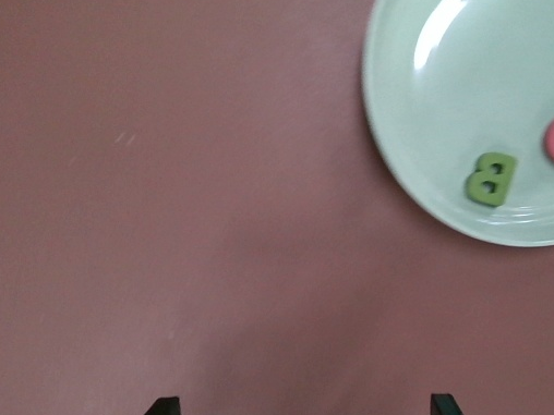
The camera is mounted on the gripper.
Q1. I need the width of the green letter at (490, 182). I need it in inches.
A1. ~0.9 in.

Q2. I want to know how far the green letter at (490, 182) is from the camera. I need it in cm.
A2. ~26.1 cm.

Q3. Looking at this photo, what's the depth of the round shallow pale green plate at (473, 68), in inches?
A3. ~10.0 in.

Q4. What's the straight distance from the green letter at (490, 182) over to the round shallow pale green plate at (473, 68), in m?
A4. ~0.070 m.

